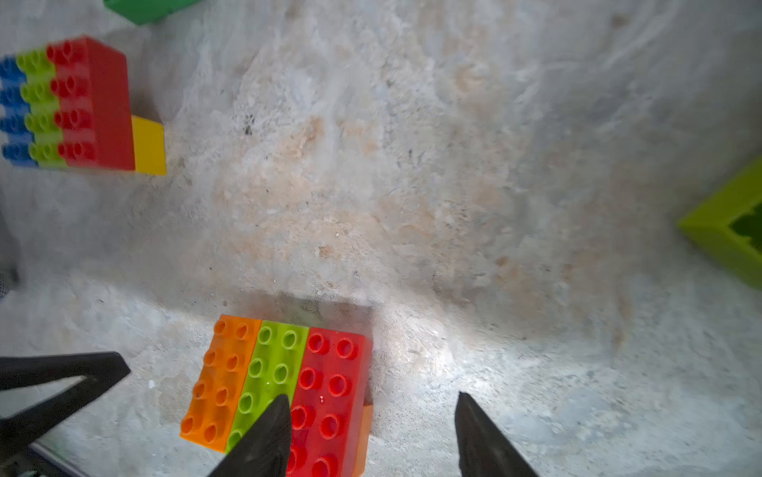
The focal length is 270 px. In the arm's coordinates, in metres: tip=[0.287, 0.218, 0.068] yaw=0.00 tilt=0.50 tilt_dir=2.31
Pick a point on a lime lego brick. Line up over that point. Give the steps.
Lime lego brick: at (281, 340)
Spot straight below the gripper: (406, 339)
Gap right in the picture ≈ -0.059 m
Gap up in the picture ≈ 0.003 m
Picture right, in the arm's axes = (cos(yaw), sin(yaw)) = (cos(0.00), sin(0.00)) = (1.000, 0.000)
Picture up, in the arm's axes = (-sin(yaw), cos(yaw)) = (0.000, 1.000)
Move = gap right × picture right + gap up × picture up = -0.059 × (1.000, 0.000) + 0.003 × (0.000, 1.000) = (-0.059, 0.003) m
New position = tip + move = (0.287, 0.218) + (-0.059, 0.003) = (0.228, 0.221) m
Distance to move = √((-0.059)² + 0.003²) = 0.059 m
Lined up before the move (within 0.02 m)? 0.059 ≥ 0.02, so no
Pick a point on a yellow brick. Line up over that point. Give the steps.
Yellow brick: at (147, 130)
Spot straight below the gripper: (406, 339)
Gap right in the picture ≈ -0.176 m
Gap up in the picture ≈ 0.118 m
Picture right, in the arm's axes = (cos(yaw), sin(yaw)) = (cos(0.00), sin(0.00)) = (1.000, 0.000)
Picture up, in the arm's axes = (-sin(yaw), cos(yaw)) = (0.000, 1.000)
Move = gap right × picture right + gap up × picture up = -0.176 × (1.000, 0.000) + 0.118 × (0.000, 1.000) = (-0.176, 0.118) m
New position = tip + move = (0.287, 0.218) + (-0.176, 0.118) = (0.111, 0.336) m
Distance to move = √((-0.176)² + 0.118²) = 0.212 m
Lined up before the move (within 0.02 m)? 0.212 ≥ 0.02, so no
